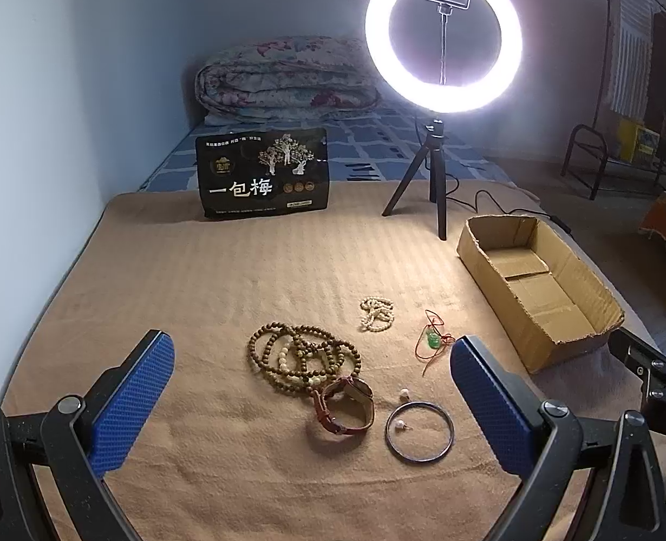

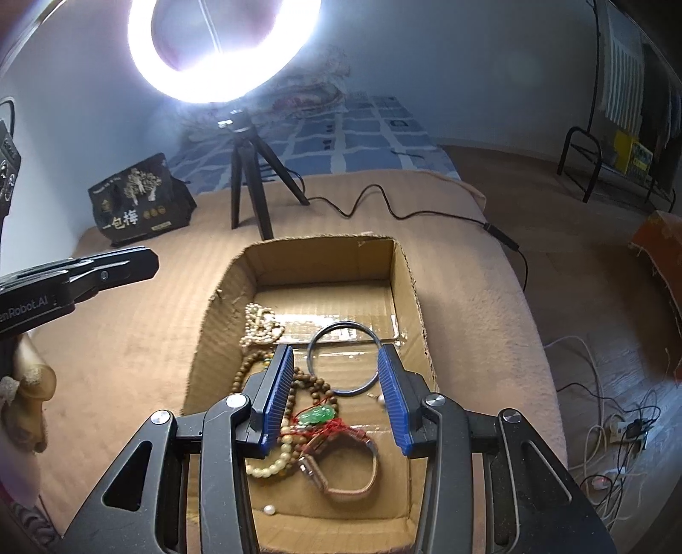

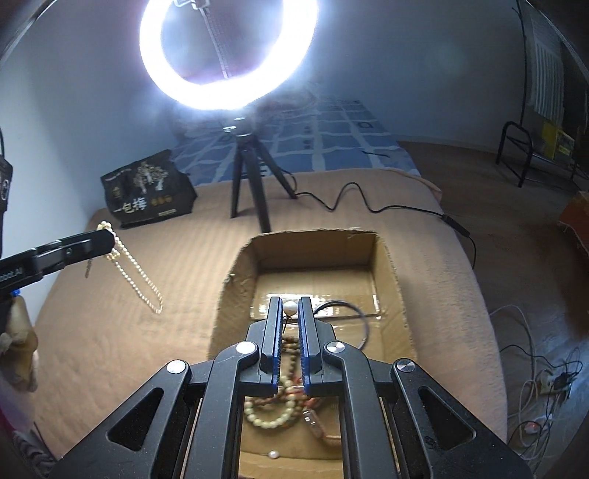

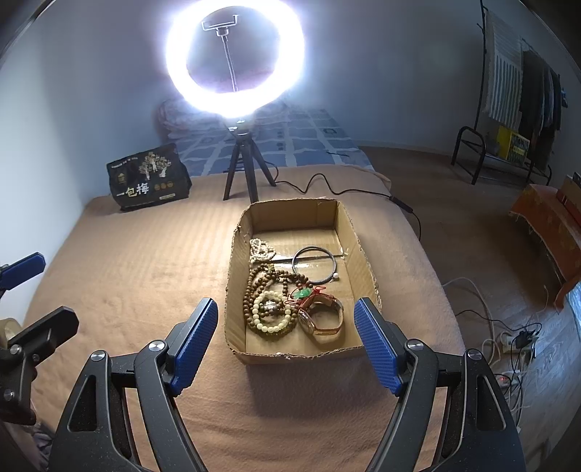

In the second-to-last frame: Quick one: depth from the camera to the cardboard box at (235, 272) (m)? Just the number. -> 0.25
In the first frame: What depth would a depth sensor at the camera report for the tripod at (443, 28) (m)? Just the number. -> 0.39
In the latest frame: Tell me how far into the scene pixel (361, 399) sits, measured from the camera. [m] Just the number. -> 0.20
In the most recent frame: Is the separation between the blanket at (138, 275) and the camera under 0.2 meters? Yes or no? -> no
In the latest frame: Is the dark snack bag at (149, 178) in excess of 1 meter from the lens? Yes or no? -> no
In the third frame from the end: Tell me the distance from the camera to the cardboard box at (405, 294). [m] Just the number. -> 0.23
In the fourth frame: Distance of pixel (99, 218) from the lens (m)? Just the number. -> 0.52
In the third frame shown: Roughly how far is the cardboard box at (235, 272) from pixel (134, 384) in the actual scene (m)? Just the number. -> 0.22
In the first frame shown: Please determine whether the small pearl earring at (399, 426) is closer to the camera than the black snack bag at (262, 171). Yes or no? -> yes
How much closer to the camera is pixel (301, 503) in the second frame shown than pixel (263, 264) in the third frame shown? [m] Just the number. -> 0.16
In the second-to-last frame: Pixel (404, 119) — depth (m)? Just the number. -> 1.27
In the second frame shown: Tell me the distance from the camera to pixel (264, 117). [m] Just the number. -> 0.88
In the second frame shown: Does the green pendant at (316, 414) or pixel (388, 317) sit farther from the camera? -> pixel (388, 317)
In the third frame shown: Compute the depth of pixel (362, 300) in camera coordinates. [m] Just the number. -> 0.26
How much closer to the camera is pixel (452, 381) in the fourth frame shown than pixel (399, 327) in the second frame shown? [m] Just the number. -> 0.19
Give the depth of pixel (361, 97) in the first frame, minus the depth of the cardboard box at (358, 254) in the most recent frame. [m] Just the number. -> 0.85
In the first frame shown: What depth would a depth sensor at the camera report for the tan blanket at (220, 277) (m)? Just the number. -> 0.46
